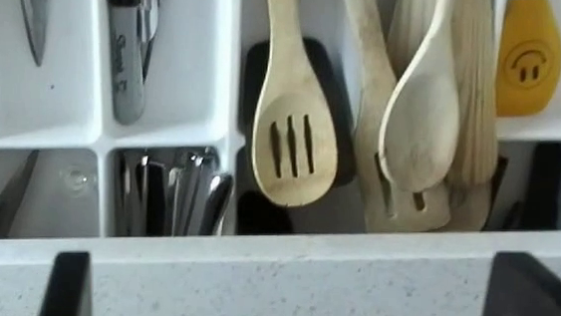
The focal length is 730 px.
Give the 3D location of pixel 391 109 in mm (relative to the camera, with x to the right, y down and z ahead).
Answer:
(73, -33, 528)

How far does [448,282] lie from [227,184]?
0.550 feet

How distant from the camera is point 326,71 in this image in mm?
556

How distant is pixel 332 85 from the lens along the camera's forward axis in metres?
0.55

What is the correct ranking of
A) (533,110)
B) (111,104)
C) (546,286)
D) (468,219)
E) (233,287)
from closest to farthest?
(546,286), (233,287), (111,104), (468,219), (533,110)

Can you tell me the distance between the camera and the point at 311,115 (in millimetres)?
525

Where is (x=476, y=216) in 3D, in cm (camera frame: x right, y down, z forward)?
(14.1, 4.5, 57.3)

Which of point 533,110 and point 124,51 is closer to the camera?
point 124,51

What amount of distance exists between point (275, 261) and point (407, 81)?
164 mm

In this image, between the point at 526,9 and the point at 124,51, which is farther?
the point at 526,9

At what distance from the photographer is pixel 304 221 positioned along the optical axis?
604 millimetres

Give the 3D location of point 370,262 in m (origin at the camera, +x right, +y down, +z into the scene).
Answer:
(0.054, 0.065, 0.465)

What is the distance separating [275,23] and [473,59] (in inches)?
5.66

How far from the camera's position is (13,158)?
54.5cm

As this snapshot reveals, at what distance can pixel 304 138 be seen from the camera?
20.84 inches

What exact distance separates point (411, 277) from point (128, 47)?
0.26m

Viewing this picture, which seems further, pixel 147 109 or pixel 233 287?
pixel 147 109

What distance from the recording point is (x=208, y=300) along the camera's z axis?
0.45m

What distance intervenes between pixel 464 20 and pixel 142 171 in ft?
0.83

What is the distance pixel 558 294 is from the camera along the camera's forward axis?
14.7 centimetres

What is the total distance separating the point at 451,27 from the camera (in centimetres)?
54.5

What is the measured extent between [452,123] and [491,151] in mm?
44

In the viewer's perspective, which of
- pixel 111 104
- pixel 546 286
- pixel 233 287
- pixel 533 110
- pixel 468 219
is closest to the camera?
pixel 546 286
